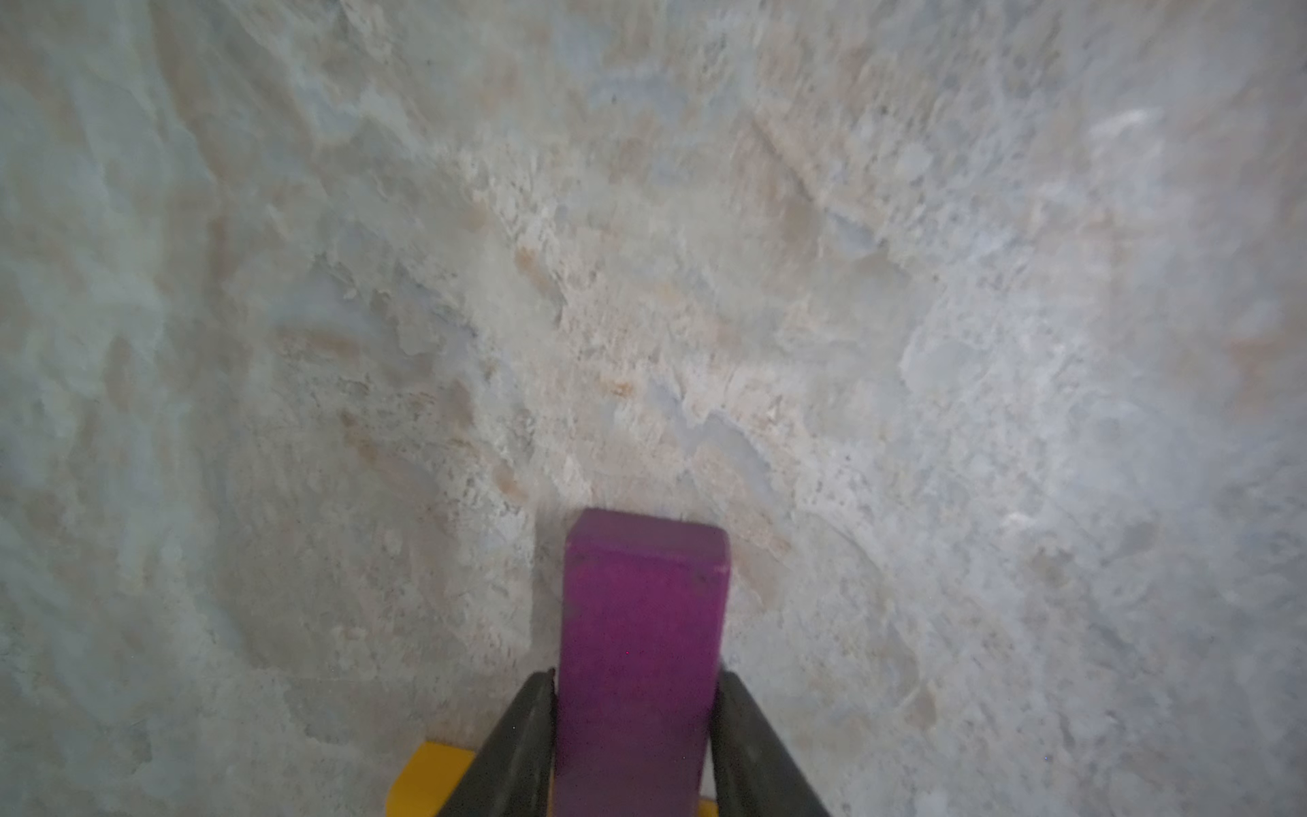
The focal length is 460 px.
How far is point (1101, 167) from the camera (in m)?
0.07
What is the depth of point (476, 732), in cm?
10.7
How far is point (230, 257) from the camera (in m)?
0.09
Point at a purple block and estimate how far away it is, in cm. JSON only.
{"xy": [647, 571], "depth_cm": 7.8}
